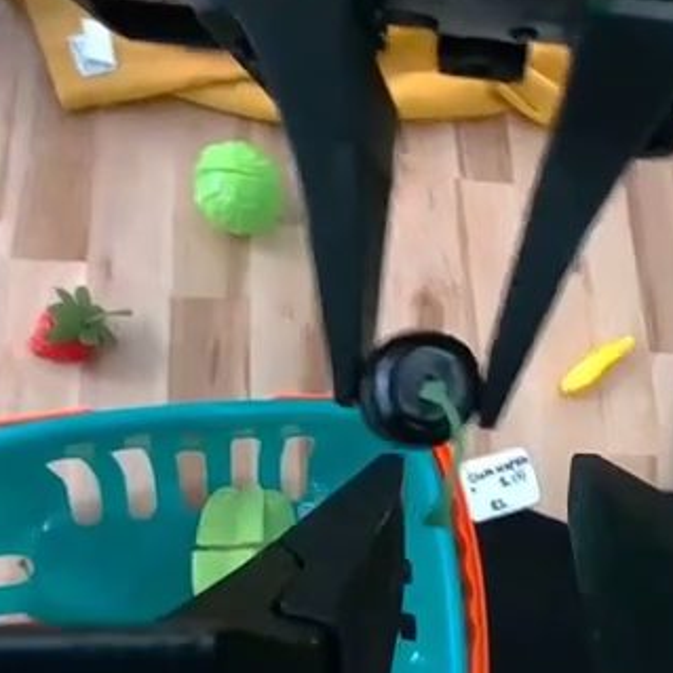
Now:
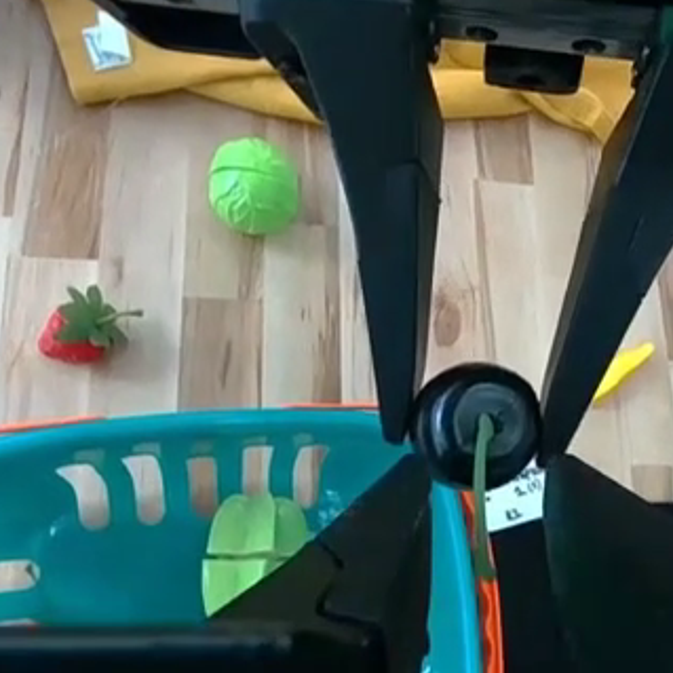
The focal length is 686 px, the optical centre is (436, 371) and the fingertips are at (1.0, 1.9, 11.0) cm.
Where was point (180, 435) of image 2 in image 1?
[169, 427]
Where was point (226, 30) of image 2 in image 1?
[187, 21]
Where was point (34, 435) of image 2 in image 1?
[23, 428]
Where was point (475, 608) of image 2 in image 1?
[459, 594]
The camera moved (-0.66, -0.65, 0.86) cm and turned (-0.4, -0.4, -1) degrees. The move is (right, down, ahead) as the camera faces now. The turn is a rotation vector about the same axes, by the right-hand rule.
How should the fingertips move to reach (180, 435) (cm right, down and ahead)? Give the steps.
In image 1: (169, 427)
Lens distortion: small
Without the rotation = (169, 427) rotated by (0.4, 0.4, 1) degrees = (174, 417)
Disparity in y = 417 - 435 = -18 px
Pixels from centre = 417 - 371 = 46 px
Depth = (focal length * move down - pixels from centre * move ahead) / disparity = (686 * (-0.65) - 46 * 0.86) / (-18) = (-445.9 - 39.56) / (-18) = -485.46 / (-18) = 27.0 cm
Right of the camera = (x - centre x) * depth / focal length = (180 - 436) * 27.0 / 686 = -10.1 cm
Down from the camera = (y - centre y) * depth / focal length = (435 - 371) * 27.0 / 686 = 2.5 cm
From the fingertips = (right, down, depth) - fingertips = (-10.1, 2.5, 27.0) - (1.0, 1.9, 11.0) = (-11.1, 0.6, 16.0) cm
Between the fingers? no
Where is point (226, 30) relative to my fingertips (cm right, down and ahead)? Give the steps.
In image 1: (187, 21)
Lens distortion: small, but the point shifts too little to triangulate reliably
Estimated depth ~ 13.7 cm
Right of the camera = (x - centre x) * depth / focal length = (226 - 436) * 13.7 / 686 = -4.2 cm
Down from the camera = (y - centre y) * depth / focal length = (30 - 371) * 13.7 / 686 = -6.8 cm
From the fingertips = (right, down, depth) - fingertips = (-4.2, -6.8, 13.7) - (1.0, 1.9, 11.0) = (-5.2, -8.7, 2.7) cm
Between the fingers? no
